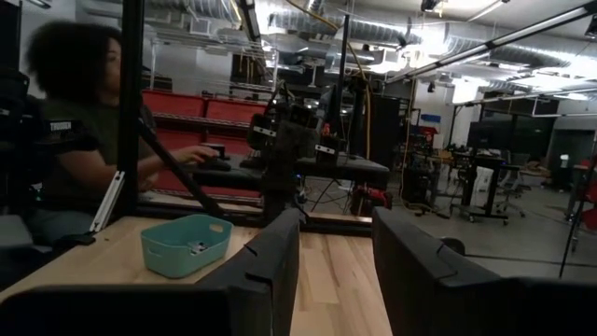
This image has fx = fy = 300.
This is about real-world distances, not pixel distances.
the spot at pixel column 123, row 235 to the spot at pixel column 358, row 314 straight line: 0.49 m
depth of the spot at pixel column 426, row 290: 0.06 m
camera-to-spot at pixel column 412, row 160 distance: 4.66 m
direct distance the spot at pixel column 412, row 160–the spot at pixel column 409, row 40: 1.73 m
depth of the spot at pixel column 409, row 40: 4.07 m
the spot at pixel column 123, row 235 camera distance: 0.62 m
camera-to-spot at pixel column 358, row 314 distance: 0.45 m
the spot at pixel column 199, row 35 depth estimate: 4.39 m
